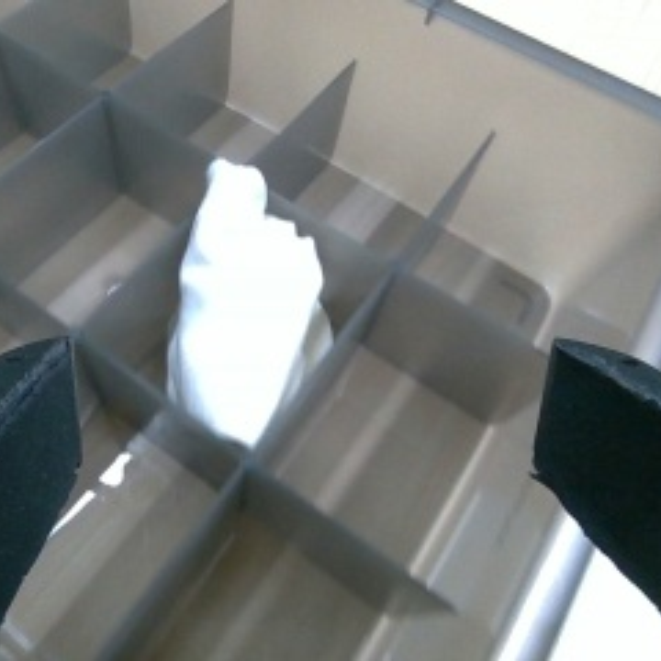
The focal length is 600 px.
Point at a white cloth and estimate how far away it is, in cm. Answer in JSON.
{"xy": [254, 334], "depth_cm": 16.7}
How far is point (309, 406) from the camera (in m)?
0.186
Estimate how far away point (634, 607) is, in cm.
18.4
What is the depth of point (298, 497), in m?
0.144
